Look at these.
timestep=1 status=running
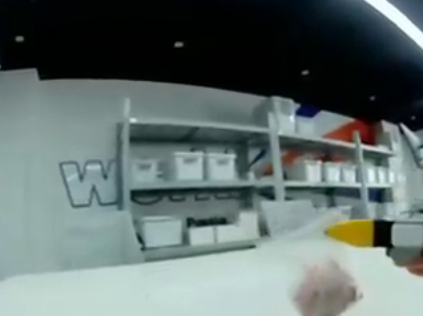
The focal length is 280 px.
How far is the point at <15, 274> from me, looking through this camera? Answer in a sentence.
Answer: That's 2.19 meters.
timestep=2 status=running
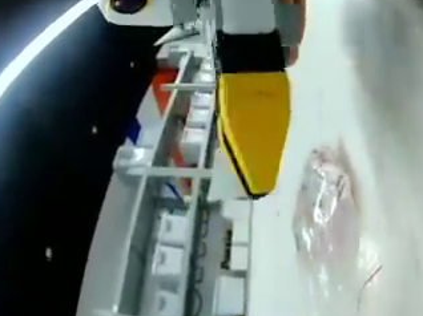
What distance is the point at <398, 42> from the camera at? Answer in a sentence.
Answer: It's 0.13 meters away.
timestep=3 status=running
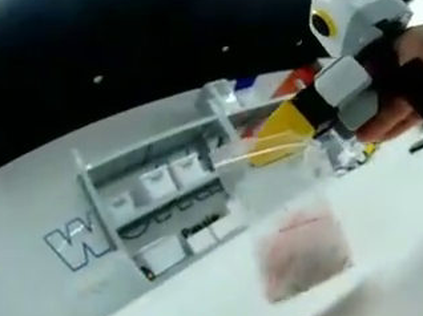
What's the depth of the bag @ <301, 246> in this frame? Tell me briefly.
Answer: Looks like 0.18 meters.
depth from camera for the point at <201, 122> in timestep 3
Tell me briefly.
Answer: Somewhere near 3.32 meters.
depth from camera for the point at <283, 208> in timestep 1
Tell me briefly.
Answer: Roughly 1.63 meters.
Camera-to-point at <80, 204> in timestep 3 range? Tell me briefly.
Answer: 3.03 meters, roughly.
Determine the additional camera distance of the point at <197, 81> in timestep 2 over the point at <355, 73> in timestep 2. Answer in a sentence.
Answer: It's 4.68 meters farther away.
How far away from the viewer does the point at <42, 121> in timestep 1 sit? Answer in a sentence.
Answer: It's 2.73 meters away.
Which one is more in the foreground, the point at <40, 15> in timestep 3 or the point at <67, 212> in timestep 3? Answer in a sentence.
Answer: The point at <40, 15> in timestep 3 is closer to the camera.
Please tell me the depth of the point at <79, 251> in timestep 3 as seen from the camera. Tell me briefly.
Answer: Looks like 2.79 meters.
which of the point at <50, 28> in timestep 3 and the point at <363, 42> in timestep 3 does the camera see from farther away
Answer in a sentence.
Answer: My answer is the point at <50, 28> in timestep 3.
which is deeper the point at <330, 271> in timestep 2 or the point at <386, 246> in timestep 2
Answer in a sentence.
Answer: It's the point at <330, 271> in timestep 2.
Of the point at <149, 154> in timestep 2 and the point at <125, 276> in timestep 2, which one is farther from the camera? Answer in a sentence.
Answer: The point at <149, 154> in timestep 2 is further away.
